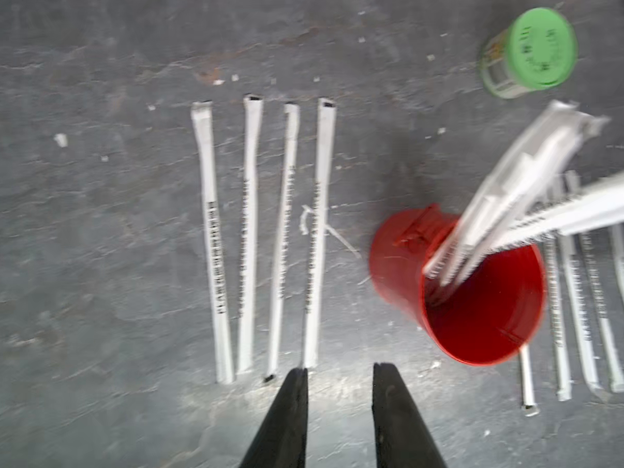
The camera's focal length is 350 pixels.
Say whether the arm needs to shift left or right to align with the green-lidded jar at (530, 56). Right
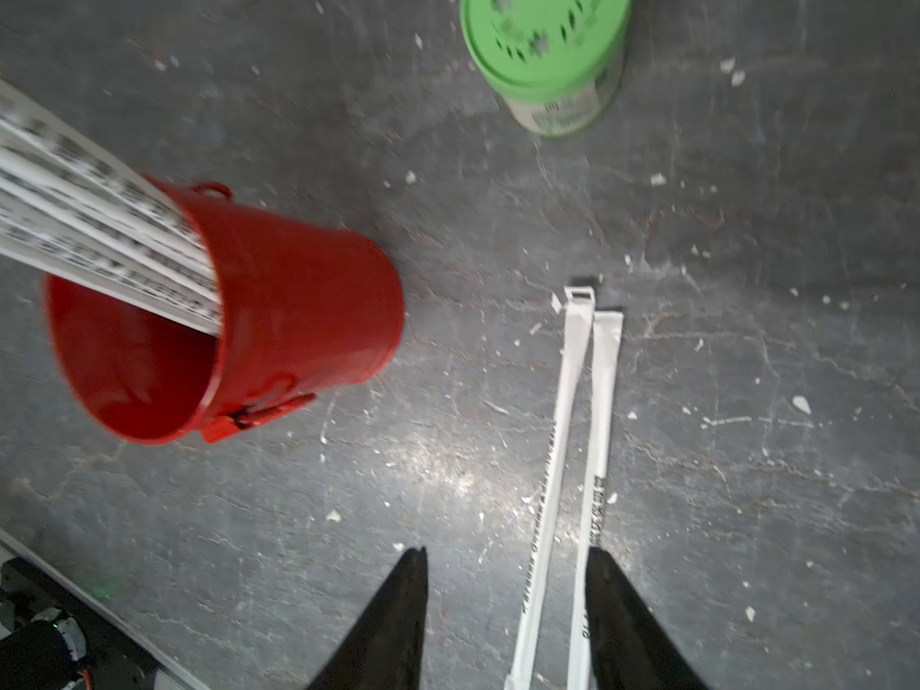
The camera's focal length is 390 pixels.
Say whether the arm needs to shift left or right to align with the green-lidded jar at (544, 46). Right
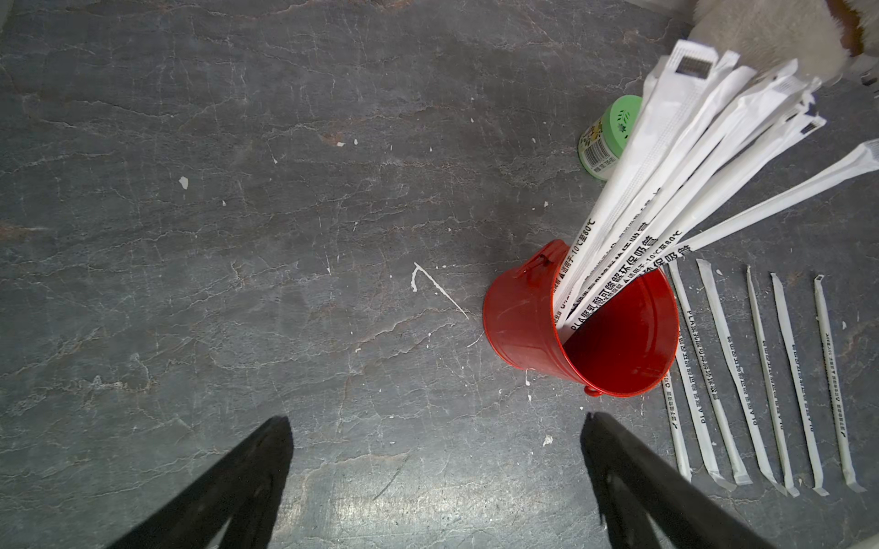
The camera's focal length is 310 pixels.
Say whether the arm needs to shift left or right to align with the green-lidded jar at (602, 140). Right
